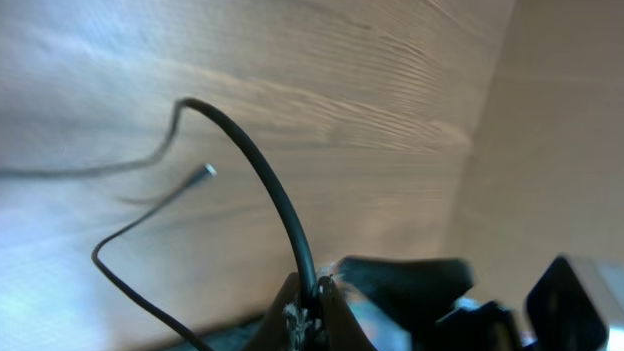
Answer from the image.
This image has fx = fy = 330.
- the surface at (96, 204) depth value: 34.1 centimetres
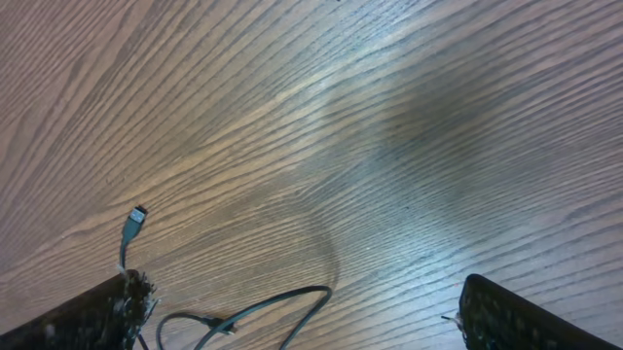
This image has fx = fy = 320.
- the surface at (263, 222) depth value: 27.8 centimetres
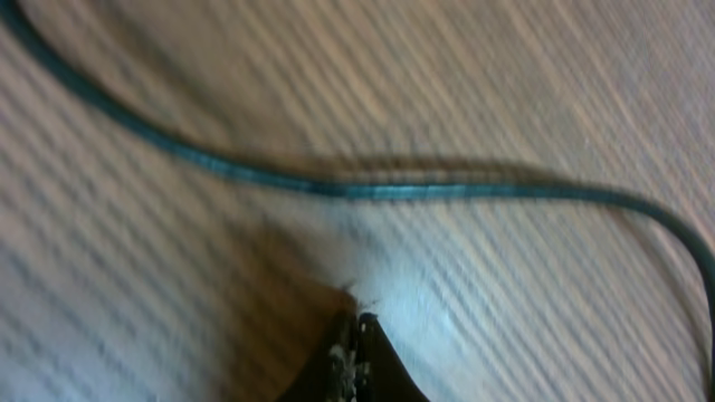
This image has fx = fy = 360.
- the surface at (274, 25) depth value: 9.9 centimetres
